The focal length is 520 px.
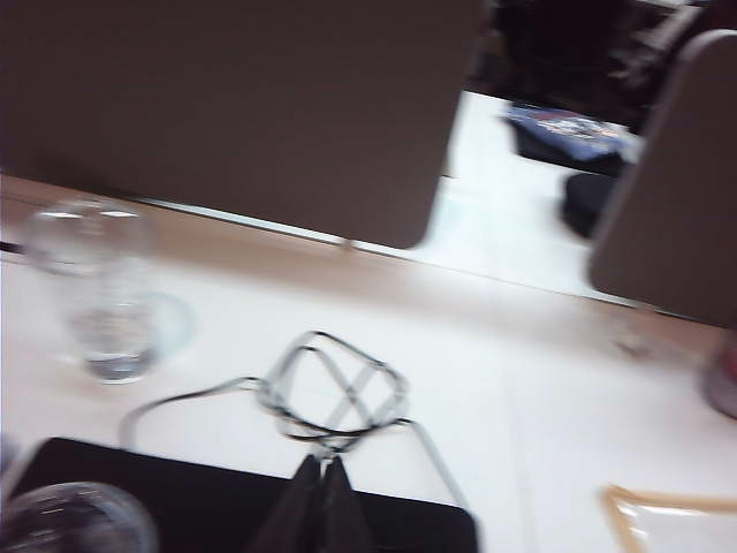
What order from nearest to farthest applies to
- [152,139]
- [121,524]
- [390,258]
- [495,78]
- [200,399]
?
[121,524]
[200,399]
[152,139]
[390,258]
[495,78]

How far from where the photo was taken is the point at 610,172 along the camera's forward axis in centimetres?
101.7

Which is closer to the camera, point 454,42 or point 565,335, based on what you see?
point 454,42

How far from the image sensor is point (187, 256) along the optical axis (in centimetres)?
62.8

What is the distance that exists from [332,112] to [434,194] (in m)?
0.149

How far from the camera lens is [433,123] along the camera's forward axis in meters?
0.552

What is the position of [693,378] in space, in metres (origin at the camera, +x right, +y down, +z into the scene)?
(0.373, 0.121, 0.616)

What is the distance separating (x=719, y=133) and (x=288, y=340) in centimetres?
49.2

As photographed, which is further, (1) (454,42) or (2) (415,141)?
(2) (415,141)

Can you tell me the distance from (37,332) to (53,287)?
0.500 ft

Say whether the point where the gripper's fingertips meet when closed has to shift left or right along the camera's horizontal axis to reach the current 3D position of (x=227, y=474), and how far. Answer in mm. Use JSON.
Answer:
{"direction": "left", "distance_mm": 111}

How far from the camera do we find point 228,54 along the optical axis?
0.531m

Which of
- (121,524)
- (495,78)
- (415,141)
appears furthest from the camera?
(495,78)

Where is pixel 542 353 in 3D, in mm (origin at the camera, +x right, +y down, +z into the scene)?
(194, 90, 606)

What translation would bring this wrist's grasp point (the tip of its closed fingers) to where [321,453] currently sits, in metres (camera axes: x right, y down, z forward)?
(-0.038, 0.119, 0.364)

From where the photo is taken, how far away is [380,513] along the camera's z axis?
42.4 centimetres

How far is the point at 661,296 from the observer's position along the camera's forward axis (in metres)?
0.669

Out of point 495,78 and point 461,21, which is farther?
point 495,78

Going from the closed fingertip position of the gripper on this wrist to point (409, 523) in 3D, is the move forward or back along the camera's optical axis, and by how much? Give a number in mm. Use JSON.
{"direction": "forward", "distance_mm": 326}

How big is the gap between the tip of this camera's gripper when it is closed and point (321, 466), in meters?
0.379

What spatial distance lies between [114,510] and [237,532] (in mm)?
130

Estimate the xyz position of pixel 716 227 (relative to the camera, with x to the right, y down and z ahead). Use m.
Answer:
(0.388, -0.054, 0.598)

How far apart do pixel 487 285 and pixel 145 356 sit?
16.46 inches

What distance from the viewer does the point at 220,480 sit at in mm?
423

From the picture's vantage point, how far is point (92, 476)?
0.407 meters

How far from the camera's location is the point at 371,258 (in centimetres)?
68.9

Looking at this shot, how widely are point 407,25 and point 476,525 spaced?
445mm
